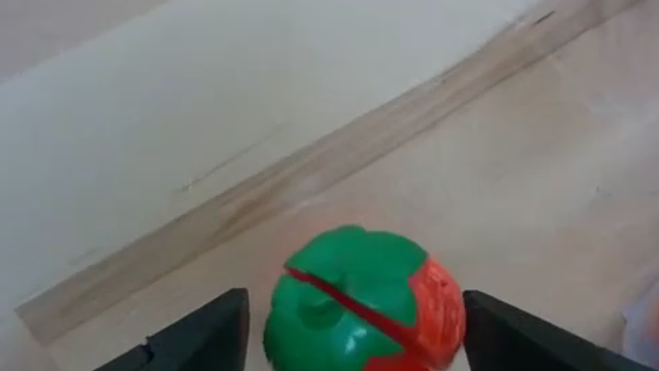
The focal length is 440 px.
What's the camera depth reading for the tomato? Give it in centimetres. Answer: 8.4 centimetres
